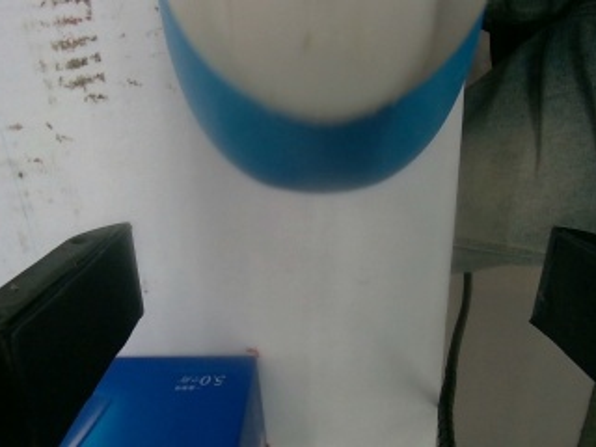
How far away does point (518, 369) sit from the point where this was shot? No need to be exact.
109 cm
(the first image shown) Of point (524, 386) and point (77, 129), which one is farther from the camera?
point (524, 386)
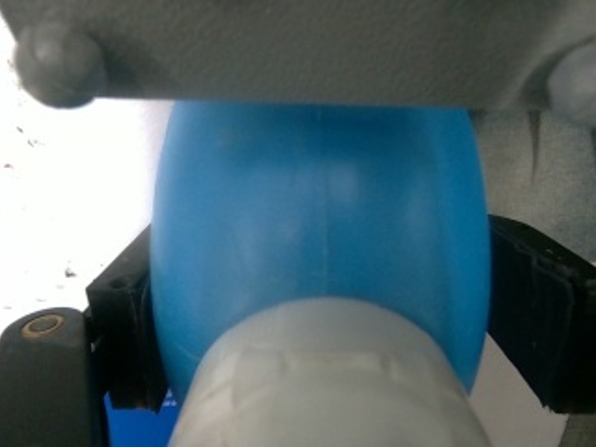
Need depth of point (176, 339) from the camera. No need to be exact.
7 cm
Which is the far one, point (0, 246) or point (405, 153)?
point (0, 246)
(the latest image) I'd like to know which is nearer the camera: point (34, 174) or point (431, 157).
point (431, 157)
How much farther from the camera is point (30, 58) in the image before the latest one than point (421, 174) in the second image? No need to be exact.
18 cm
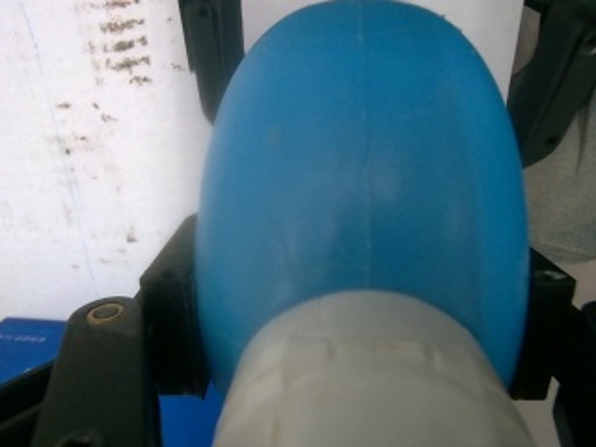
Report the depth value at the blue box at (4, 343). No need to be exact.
31 cm
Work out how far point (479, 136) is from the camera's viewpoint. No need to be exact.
7 cm
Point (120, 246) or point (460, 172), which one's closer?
point (460, 172)
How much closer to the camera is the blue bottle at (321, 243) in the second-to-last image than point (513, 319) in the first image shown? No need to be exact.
98 cm
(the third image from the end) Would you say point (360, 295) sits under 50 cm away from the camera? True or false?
true
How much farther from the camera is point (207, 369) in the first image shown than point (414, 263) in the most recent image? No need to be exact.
23 cm
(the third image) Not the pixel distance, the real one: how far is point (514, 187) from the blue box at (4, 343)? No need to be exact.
38 cm
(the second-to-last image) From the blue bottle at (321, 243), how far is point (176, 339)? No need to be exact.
3 cm
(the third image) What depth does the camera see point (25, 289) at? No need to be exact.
33 cm
